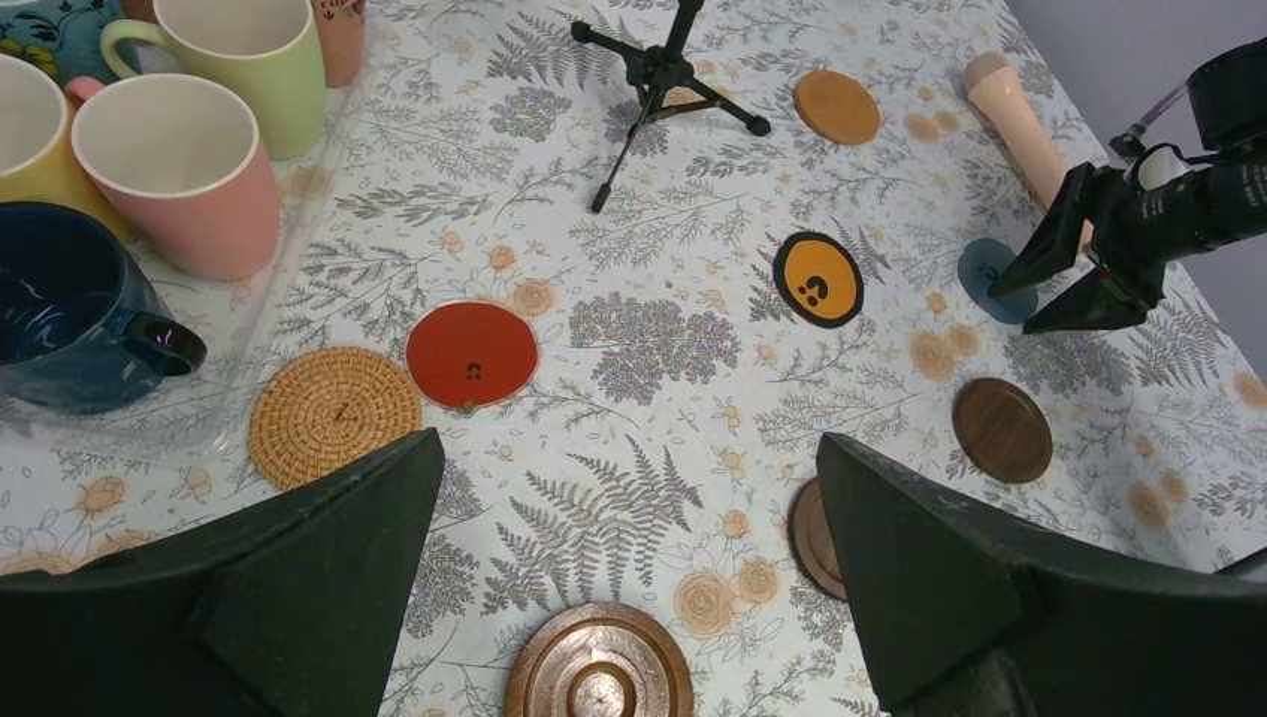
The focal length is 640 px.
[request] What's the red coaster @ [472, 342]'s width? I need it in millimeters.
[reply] About 85 mm.
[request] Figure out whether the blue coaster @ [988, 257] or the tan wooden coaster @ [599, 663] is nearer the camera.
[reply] The tan wooden coaster.
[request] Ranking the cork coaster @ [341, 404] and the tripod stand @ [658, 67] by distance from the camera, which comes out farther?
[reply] The tripod stand.
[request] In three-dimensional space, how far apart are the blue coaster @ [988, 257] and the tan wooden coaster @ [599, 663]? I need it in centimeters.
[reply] About 50.4 cm.
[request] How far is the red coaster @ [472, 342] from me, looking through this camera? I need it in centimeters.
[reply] About 43.6 cm.
